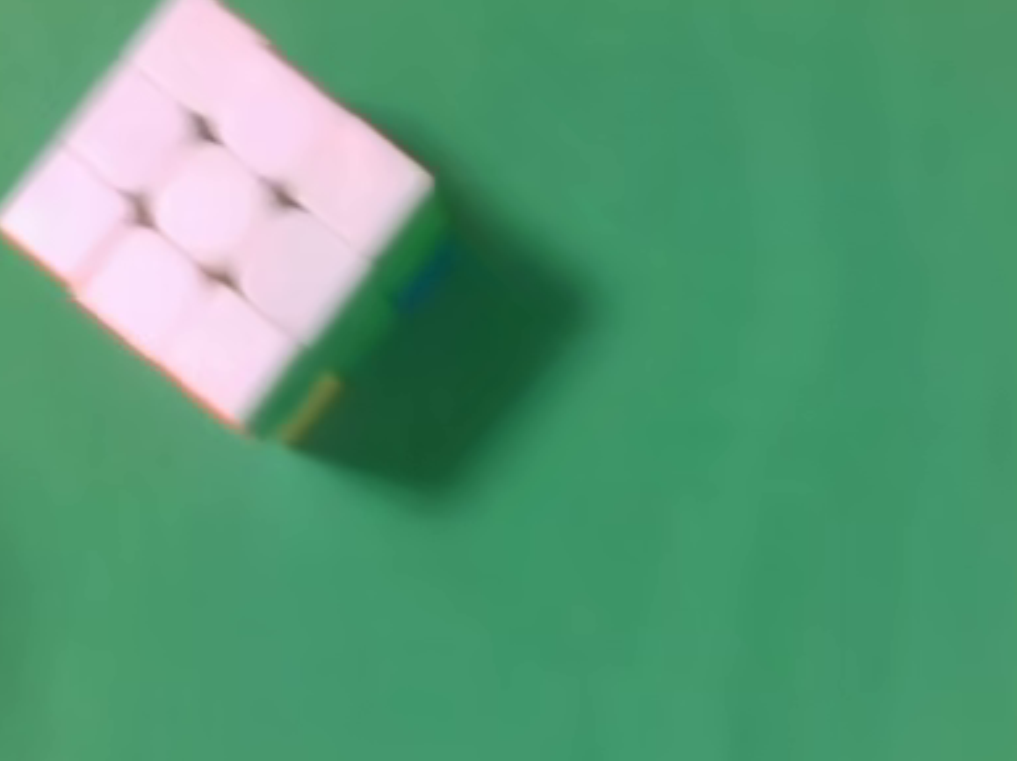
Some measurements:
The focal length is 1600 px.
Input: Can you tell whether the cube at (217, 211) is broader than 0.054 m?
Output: Yes.
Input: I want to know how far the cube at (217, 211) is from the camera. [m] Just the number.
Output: 0.288
